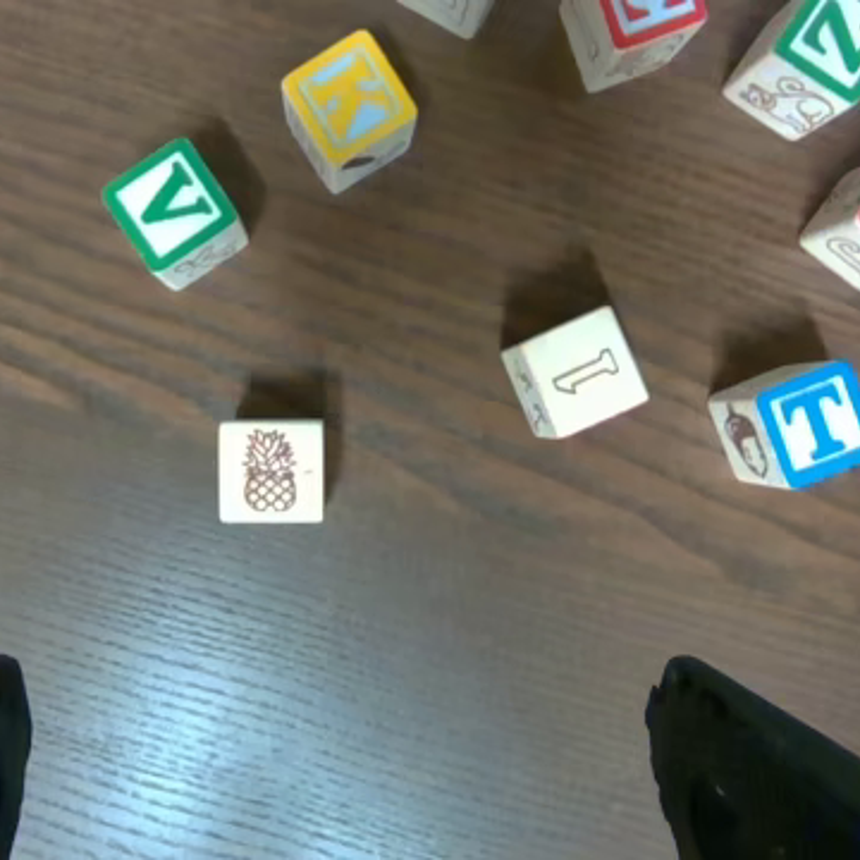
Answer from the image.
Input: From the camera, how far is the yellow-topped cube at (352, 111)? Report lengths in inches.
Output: Estimated at 8.8 inches.
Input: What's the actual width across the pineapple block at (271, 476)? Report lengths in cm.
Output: Something like 3.1 centimeters.
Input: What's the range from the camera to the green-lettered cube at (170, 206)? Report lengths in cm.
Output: It's 22.5 centimeters away.
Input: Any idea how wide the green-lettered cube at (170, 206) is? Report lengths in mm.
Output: 29 millimeters or so.
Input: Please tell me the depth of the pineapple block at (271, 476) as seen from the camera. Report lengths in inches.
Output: The depth is 8.9 inches.
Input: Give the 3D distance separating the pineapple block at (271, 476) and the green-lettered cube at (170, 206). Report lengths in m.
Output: About 0.084 meters apart.
